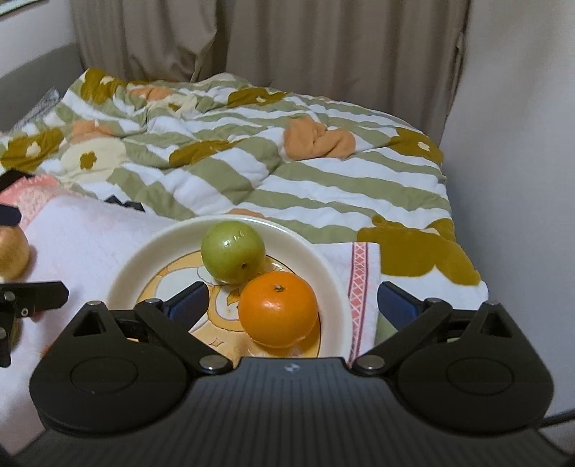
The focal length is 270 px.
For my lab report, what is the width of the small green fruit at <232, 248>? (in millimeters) 53 millimeters
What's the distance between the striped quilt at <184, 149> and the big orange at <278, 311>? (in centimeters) 64.8 centimeters
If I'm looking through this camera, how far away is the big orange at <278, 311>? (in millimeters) 173 millimeters
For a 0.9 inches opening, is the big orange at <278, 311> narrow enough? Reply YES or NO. NO
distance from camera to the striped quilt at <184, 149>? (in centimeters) 68.9 centimeters
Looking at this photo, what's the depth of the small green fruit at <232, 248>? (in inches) 8.2 inches
